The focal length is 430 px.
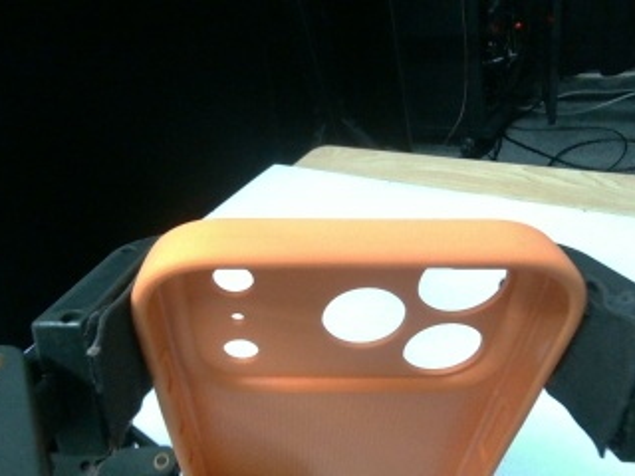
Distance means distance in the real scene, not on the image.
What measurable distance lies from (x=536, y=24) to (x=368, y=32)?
821 mm

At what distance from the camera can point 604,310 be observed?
2.84 inches

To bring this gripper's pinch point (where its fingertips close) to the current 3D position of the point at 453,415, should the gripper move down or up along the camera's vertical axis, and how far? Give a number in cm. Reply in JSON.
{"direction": "down", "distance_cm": 3.1}

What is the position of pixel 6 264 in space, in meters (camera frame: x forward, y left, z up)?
(0.810, 0.610, -0.053)

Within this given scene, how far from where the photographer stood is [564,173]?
46.9cm

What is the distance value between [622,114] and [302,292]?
1975 millimetres

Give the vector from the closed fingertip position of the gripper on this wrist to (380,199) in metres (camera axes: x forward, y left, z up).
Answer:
(0.372, -0.066, 0.051)

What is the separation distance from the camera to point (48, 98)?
0.837 meters

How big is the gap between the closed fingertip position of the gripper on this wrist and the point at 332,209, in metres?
0.385

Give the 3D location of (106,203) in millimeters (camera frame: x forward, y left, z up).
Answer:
(980, 495, 81)

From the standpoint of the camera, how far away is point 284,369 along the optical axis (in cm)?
9.1

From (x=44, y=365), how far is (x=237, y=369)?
0.036 m

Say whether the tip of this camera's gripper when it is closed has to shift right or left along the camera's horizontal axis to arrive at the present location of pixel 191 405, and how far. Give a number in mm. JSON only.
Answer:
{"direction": "left", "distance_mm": 31}

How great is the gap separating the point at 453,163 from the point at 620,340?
496mm

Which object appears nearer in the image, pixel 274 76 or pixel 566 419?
pixel 566 419

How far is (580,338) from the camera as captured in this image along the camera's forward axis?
7.8cm

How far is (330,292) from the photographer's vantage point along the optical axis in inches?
3.08

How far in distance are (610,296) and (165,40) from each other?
46.74 inches

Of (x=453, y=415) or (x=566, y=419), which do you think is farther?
(x=566, y=419)

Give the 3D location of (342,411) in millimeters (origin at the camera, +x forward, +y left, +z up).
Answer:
(96, -5, -39)

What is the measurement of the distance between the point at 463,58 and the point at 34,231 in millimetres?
1310

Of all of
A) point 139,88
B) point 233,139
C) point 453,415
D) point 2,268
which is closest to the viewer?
point 453,415

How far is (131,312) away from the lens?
7.3 centimetres

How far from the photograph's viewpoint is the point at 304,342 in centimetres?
8.6

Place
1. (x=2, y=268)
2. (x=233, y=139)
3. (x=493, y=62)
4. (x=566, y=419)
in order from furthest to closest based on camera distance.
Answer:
(x=493, y=62), (x=233, y=139), (x=2, y=268), (x=566, y=419)

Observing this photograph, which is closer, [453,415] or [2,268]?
[453,415]

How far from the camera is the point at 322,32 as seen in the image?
1397 millimetres
